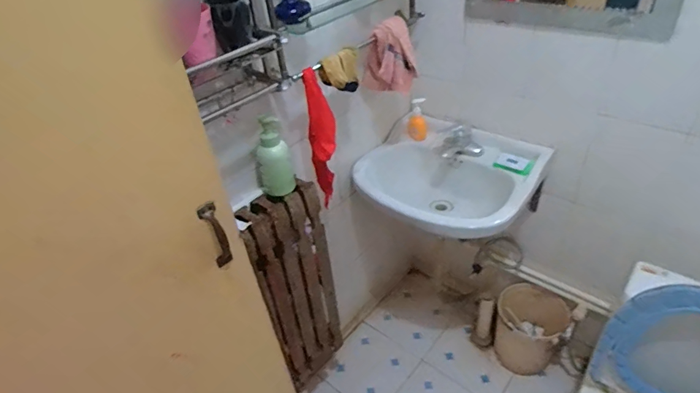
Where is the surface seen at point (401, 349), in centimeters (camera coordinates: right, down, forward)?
(20.7, 61.1, 172.6)

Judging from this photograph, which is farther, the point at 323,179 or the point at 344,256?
the point at 344,256

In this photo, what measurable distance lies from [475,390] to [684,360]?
0.76m

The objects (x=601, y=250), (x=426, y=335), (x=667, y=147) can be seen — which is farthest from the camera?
(x=426, y=335)

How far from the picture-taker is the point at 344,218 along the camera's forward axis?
147.1cm

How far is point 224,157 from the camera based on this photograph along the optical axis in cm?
102.7

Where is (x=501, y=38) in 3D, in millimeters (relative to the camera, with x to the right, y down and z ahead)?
(422, -439, 1202)

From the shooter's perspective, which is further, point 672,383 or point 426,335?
point 426,335

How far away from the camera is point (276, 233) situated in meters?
1.05

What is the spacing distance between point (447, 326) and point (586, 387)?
67.9cm

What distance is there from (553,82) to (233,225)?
3.177ft

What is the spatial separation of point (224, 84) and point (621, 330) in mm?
1078

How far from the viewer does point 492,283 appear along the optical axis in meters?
1.63

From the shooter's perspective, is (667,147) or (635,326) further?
(667,147)

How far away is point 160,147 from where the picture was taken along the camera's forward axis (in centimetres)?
65.3

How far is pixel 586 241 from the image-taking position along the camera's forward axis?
1368mm

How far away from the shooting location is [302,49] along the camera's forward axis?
46.80 inches

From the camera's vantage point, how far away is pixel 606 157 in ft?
4.07

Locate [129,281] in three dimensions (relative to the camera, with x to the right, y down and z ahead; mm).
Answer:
(-360, 140, 706)

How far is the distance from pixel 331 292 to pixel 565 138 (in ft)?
2.78

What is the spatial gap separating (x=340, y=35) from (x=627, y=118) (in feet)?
2.66

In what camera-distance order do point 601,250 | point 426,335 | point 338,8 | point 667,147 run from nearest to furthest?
1. point 338,8
2. point 667,147
3. point 601,250
4. point 426,335

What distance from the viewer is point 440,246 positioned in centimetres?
172.4
